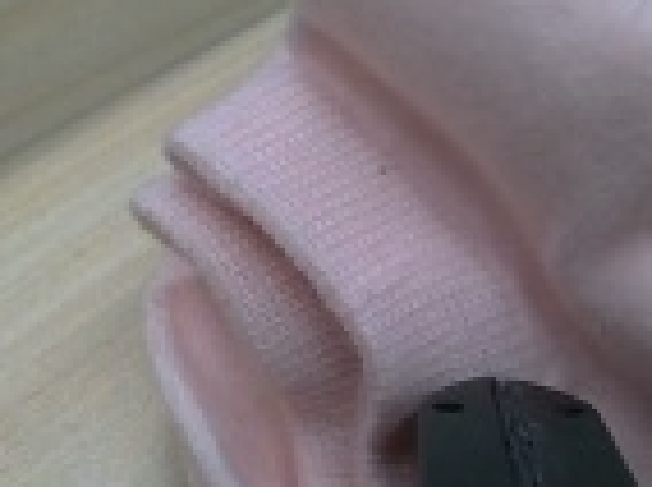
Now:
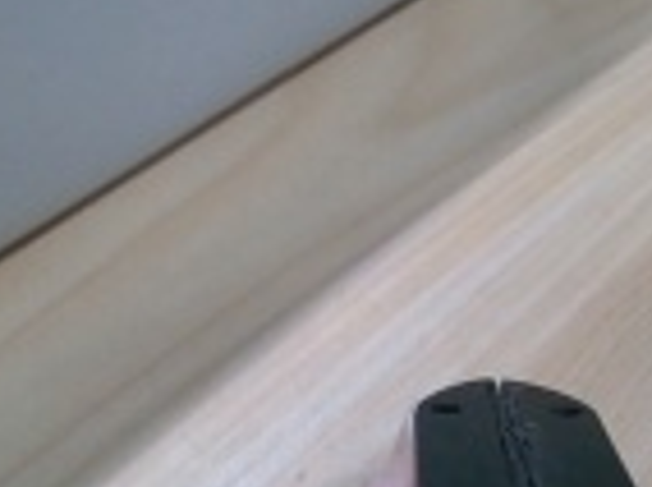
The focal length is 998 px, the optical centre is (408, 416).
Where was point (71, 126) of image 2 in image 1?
out of view
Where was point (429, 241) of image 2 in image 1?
[256, 50]
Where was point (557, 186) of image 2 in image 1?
hidden
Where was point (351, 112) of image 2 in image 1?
out of view
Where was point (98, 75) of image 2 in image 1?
out of view
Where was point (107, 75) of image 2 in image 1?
out of view
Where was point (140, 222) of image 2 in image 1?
out of view
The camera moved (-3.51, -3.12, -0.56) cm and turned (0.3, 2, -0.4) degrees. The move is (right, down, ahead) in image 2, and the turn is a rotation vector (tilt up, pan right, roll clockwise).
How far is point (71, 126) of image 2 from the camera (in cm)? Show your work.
In image 1: out of view, so can't triangulate
Depth by eye ≈ 15.0 cm
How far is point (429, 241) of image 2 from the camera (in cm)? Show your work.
In image 1: (256, 50)
Lens distortion: small
Without the rotation = (256, 50) rotated by (-0.3, -2, 0.4) degrees = (223, 53)
Shift in x = 223 - 429 = -206 px
Pixels from centre = 223 - 408 = -185 px
Depth = (focal length × move right - pixels from centre × move ahead) / shift = (998 × (-3.51) - (-185) × (-0.56)) / (-206) = (-3502.98 - 103.6) / (-206) = -3606.58 / (-206) = 17.5 cm
